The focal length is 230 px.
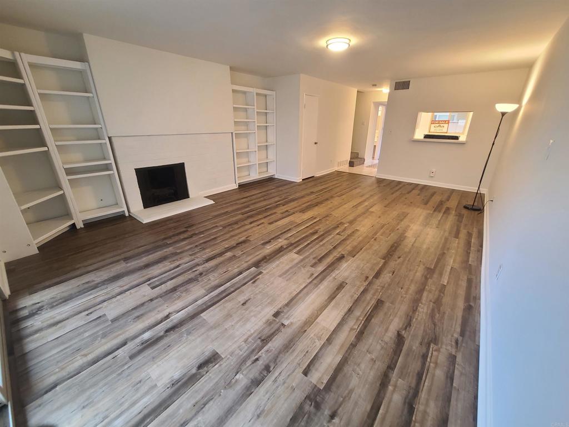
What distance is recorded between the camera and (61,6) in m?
2.22

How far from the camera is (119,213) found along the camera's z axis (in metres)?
3.78

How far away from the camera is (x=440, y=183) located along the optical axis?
216 inches

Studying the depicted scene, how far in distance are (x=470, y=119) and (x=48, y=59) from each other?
7.20 meters

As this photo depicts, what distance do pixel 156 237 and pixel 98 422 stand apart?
2.19 metres

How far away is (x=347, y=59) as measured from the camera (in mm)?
3832

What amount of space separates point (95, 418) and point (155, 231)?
7.80 feet

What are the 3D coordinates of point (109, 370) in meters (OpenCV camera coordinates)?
(-1.11, 1.00, 1.45)

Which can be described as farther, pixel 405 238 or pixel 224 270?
pixel 405 238

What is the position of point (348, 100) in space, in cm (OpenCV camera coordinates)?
(197, -345, 696)

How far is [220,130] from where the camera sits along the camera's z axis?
4.68 meters

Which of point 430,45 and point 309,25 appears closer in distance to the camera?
point 309,25

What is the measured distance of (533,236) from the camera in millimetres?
1335

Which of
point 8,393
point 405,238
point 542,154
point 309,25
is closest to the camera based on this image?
point 8,393

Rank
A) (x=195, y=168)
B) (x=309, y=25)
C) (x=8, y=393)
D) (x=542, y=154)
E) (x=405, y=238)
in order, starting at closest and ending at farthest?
(x=8, y=393) → (x=542, y=154) → (x=309, y=25) → (x=405, y=238) → (x=195, y=168)

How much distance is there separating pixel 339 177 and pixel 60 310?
6.05 metres

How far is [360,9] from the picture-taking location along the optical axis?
2.20 m

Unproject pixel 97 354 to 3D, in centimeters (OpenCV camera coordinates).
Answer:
(-127, 96, 154)

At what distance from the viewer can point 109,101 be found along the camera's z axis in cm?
323

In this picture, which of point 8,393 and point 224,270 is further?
point 224,270

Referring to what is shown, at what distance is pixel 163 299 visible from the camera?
2014 mm

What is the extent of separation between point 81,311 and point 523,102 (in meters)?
6.33

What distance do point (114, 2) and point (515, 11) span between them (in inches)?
149
